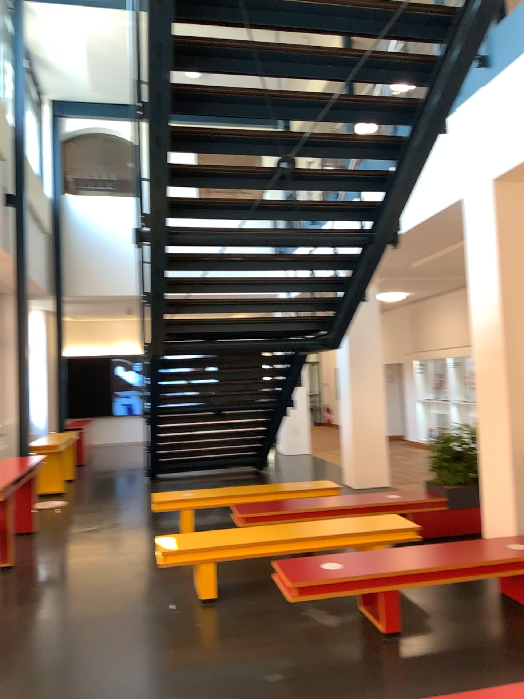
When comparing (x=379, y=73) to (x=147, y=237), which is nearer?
(x=379, y=73)

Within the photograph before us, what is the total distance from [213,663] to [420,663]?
4.19ft

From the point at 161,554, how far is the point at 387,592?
1.85m

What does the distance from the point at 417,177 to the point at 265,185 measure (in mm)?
1266

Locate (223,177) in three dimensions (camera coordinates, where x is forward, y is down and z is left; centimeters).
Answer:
(479, -135, 31)

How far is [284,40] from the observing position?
3930 millimetres

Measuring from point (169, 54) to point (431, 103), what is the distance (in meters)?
1.93

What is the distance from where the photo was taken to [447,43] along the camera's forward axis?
4.04 metres

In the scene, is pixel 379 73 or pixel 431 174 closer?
pixel 379 73

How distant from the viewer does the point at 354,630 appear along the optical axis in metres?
4.02

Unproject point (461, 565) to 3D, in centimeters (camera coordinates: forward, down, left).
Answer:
(403, 155, -139)

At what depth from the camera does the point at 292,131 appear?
4.50 meters

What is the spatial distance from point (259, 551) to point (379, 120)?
11.7 ft

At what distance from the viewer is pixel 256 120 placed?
4.38 metres

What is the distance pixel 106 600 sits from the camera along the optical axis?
4637 mm

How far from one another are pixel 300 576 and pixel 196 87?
3.48 m

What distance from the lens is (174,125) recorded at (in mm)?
4324

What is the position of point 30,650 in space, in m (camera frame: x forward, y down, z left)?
(3.89, 2.06, 1.55)

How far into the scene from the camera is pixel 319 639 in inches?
153

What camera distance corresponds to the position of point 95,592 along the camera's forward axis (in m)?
4.80
